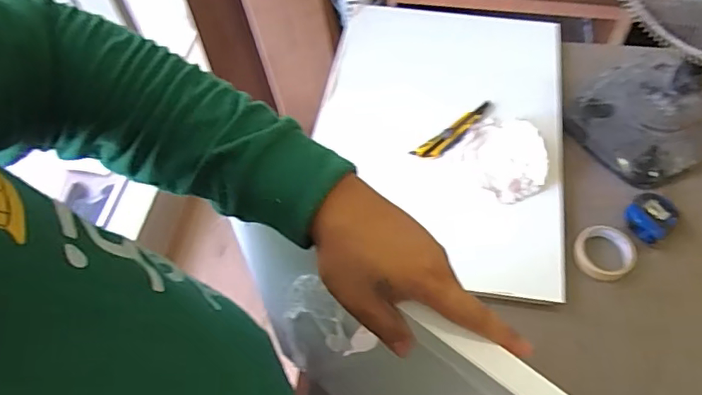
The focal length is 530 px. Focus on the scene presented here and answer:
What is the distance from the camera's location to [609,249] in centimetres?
80.2

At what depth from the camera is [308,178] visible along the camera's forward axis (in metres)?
0.346

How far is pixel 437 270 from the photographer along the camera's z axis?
34.3 cm

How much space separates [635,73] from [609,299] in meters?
0.465

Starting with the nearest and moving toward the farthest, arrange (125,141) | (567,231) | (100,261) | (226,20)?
(100,261) < (125,141) < (567,231) < (226,20)

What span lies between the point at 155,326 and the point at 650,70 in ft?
3.245

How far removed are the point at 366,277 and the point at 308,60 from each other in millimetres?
1323

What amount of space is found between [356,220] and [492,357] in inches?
4.98

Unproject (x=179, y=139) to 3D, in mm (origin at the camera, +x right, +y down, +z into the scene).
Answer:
(-113, -38, 368)

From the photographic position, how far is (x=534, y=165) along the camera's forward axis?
860 mm

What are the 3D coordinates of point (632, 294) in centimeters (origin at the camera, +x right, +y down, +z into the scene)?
(43.2, 14.9, 76.7)

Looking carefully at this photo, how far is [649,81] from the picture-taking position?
36.47 inches

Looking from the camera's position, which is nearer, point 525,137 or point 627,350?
point 627,350

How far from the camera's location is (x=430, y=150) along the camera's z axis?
0.916 meters

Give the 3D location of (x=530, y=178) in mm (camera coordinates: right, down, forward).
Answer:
(303, -32, 860)

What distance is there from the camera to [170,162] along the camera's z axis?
37.5 cm

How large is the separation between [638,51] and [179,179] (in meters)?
0.989

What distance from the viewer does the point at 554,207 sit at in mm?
838

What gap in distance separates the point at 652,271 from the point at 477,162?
331 millimetres

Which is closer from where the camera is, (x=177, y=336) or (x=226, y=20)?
(x=177, y=336)

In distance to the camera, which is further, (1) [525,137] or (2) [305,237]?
(1) [525,137]

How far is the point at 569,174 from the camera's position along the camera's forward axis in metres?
0.904

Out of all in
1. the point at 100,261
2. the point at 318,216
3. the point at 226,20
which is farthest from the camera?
the point at 226,20
